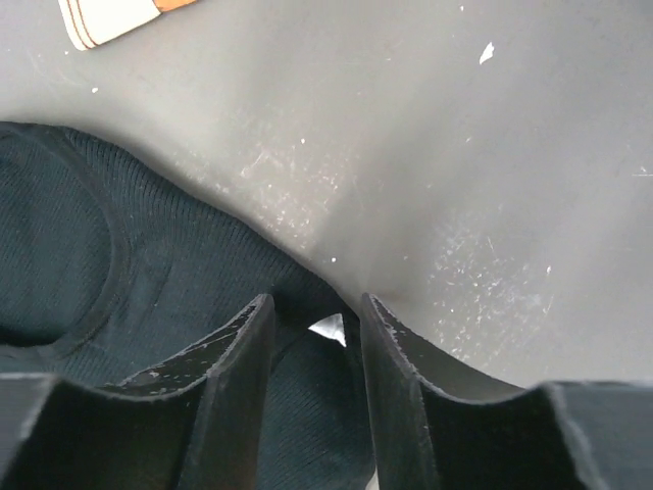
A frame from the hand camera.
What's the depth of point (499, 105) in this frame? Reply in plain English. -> Close to 5.4 inches.
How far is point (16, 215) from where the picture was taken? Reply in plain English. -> 6.7 inches, roughly.
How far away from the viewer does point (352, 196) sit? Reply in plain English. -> Depth: 5.9 inches.
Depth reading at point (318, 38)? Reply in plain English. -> Approximately 5.6 inches.
